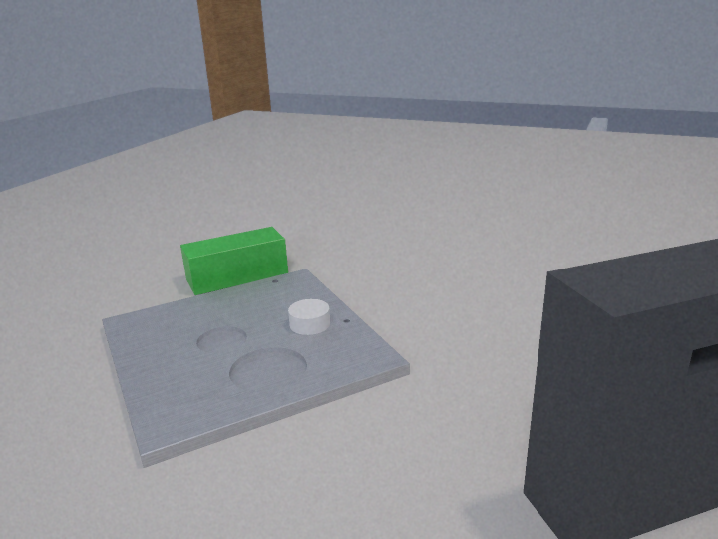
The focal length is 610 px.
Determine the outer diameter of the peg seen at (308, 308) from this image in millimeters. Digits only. 28
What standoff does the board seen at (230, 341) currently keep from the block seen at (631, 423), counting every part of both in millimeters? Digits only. 108
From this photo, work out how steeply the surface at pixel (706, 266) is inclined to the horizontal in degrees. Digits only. 0
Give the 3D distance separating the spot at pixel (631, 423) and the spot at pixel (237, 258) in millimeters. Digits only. 332
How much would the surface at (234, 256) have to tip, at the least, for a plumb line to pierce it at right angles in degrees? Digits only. 90
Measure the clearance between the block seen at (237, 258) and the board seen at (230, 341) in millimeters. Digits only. 14
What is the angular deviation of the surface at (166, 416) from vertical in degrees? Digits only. 90
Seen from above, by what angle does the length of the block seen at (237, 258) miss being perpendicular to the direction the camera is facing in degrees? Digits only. 26
